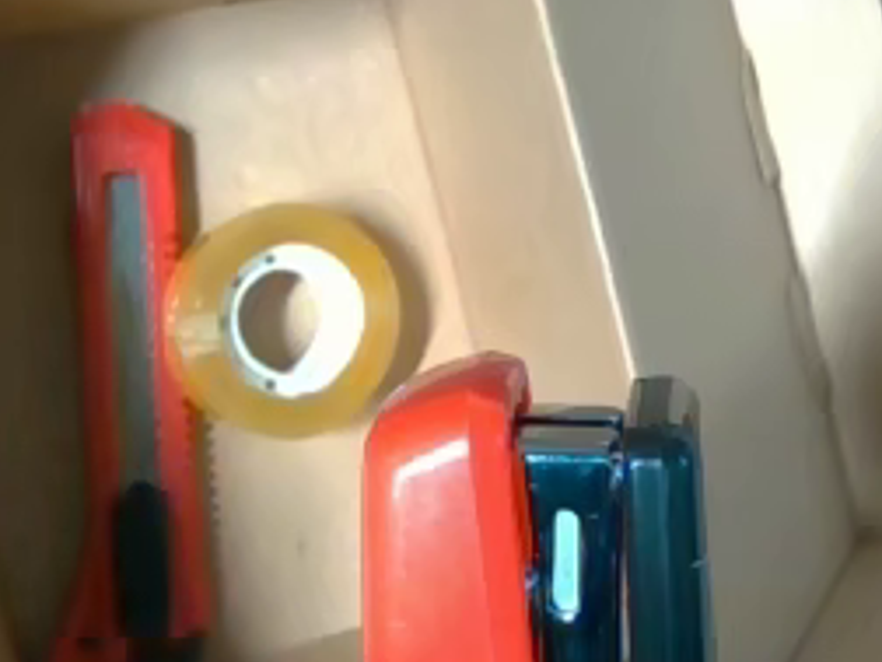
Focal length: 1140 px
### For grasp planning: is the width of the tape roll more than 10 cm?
No.

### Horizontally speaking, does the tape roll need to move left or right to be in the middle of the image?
right

